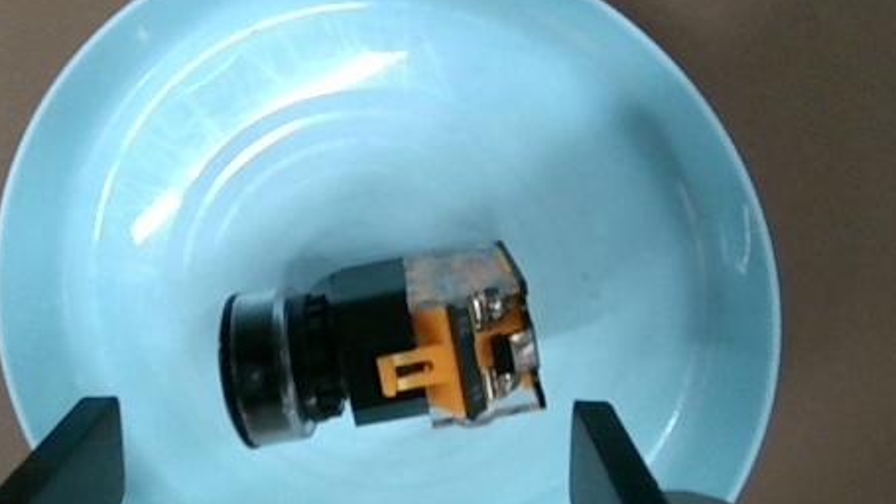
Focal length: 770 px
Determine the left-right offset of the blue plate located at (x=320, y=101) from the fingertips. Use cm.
0.7 left
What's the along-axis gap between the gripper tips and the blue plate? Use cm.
2.5
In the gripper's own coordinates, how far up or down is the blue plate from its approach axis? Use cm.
7.3 up
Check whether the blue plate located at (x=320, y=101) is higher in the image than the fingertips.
yes
